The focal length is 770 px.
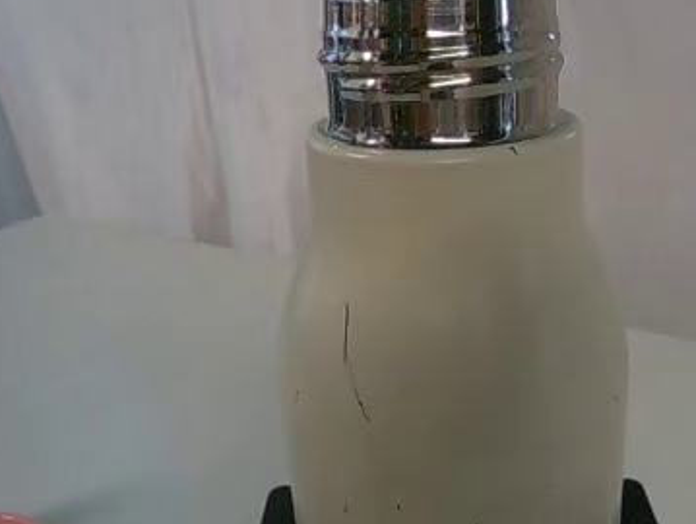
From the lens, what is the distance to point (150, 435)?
426 mm

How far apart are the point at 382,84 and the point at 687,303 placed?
0.45m

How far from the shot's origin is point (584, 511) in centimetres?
13.2

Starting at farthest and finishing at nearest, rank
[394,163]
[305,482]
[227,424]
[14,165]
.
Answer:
[14,165], [227,424], [305,482], [394,163]

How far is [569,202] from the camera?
119mm

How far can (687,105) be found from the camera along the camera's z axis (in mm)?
455

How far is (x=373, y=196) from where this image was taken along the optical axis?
116mm

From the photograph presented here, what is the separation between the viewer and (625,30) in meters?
0.47

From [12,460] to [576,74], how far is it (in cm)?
40.5

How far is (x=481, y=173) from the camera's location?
111mm

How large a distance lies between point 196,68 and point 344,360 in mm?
645

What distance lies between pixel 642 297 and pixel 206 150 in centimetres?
43.6

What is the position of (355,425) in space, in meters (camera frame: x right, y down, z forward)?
(0.001, 0.027, 0.126)

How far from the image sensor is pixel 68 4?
796mm

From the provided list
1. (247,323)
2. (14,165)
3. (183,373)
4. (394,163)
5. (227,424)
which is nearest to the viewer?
(394,163)

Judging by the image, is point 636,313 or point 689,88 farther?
point 636,313

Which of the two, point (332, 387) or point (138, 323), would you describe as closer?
point (332, 387)

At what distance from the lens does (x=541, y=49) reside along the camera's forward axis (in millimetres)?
115

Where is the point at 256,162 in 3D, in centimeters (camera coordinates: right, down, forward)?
(-8.3, -9.2, 71.8)

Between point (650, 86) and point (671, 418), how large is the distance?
210 millimetres

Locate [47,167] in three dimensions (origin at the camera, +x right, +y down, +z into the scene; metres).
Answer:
(-0.345, -0.109, 0.921)

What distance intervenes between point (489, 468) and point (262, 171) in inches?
24.13
